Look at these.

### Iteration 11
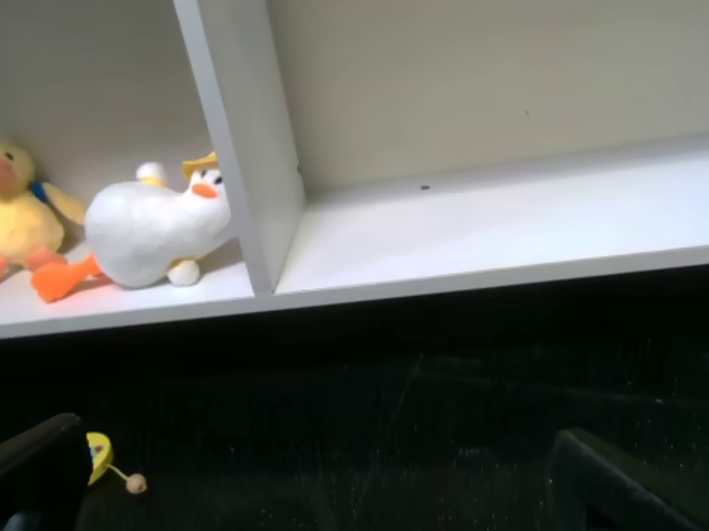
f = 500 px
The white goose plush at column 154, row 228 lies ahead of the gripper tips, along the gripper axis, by 9.3 inches.
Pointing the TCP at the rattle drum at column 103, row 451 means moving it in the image down.
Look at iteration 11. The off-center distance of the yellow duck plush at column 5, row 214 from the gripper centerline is 11.1 inches left.

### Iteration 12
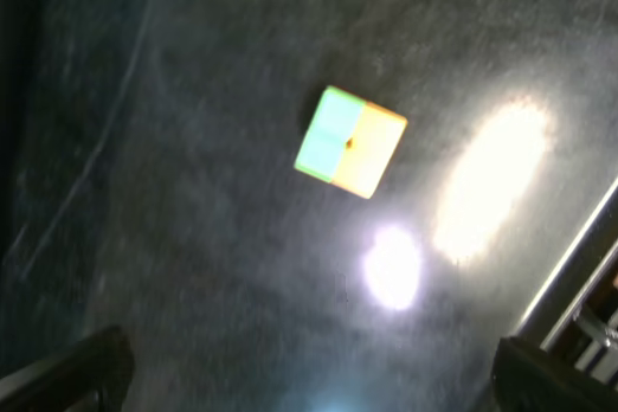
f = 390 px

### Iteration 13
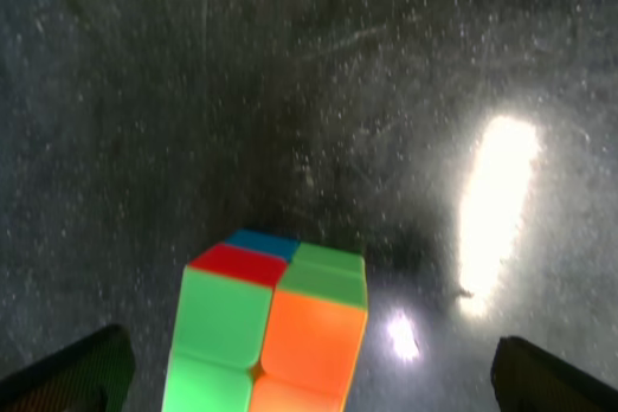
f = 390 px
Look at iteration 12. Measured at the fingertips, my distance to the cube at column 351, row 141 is 6.3 inches.
